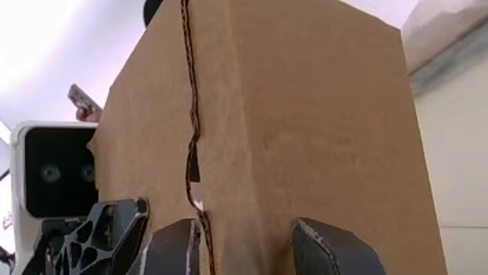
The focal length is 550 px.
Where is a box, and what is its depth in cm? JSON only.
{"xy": [300, 126], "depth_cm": 11.3}
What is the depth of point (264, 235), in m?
0.100
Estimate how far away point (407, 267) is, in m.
0.125
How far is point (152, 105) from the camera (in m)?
0.140
